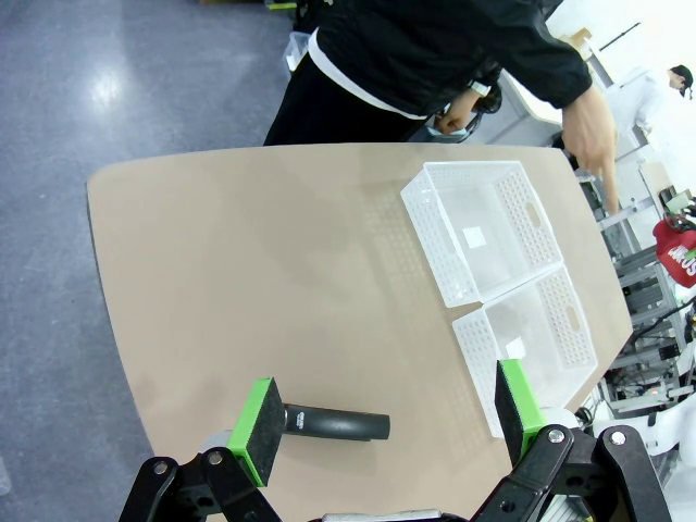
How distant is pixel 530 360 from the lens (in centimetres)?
64.2

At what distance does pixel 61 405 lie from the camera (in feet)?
2.94

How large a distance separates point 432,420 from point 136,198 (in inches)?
18.11

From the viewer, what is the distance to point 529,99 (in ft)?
3.46

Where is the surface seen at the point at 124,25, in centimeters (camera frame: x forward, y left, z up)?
(140.4, 105.9, 114.3)

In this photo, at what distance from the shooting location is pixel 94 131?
3.969 feet

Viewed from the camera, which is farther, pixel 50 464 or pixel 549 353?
pixel 50 464

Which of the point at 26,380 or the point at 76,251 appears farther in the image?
the point at 76,251

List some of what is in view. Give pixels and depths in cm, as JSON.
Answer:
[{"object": "small black stapler", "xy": [334, 423], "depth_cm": 37.8}]

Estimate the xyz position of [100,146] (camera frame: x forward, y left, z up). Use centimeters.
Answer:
(120.8, 91.2, 44.4)

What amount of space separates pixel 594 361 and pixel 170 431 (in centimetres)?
71.1

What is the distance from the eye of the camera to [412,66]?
0.60 meters

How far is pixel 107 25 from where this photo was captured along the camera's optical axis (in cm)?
135.4

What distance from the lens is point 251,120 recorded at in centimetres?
159.4

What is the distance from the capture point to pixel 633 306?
221.5cm

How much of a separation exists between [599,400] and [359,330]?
91.6cm

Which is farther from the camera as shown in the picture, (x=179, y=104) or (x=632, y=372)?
(x=632, y=372)

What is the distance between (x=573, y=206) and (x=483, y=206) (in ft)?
1.46
